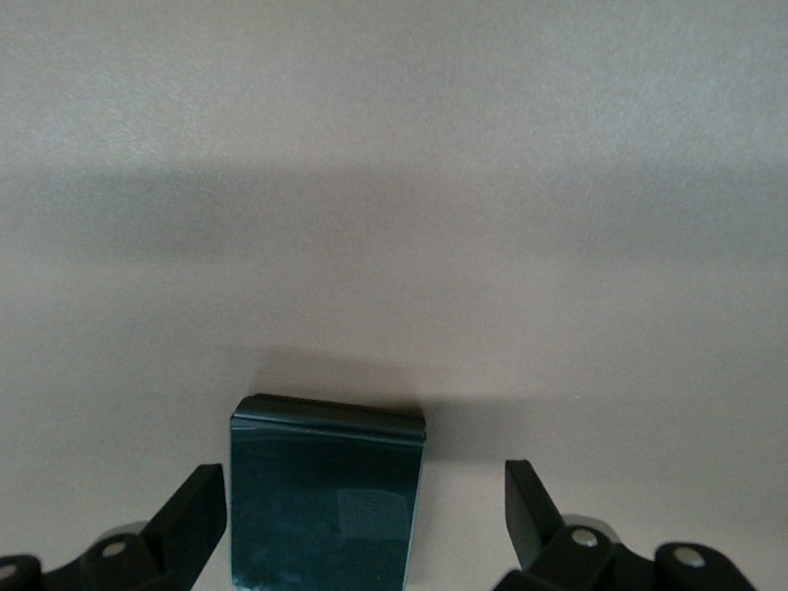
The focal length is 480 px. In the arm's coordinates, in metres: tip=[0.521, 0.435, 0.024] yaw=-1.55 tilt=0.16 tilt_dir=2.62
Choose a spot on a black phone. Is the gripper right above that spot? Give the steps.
Black phone: at (325, 506)
Spot straight below the gripper: (368, 460)
Offset right in the picture ≈ -0.016 m
Offset up in the picture ≈ -0.021 m
Picture right, in the arm's axes = (cos(yaw), sin(yaw)) = (cos(-1.55), sin(-1.55)) = (0.021, -1.000)
Picture up, in the arm's axes = (-sin(yaw), cos(yaw)) = (1.000, 0.021)
Move = offset right × picture right + offset up × picture up = -0.016 × (0.021, -1.000) + (-0.021) × (1.000, 0.021) = (-0.021, 0.016) m
Target = tip + move = (0.521, 0.435) + (-0.021, 0.016) = (0.500, 0.451) m
Distance to move = √((-0.021)² + 0.016²) = 0.026 m
Lined up (within 0.02 m)? 0.026 ≥ 0.02, so no
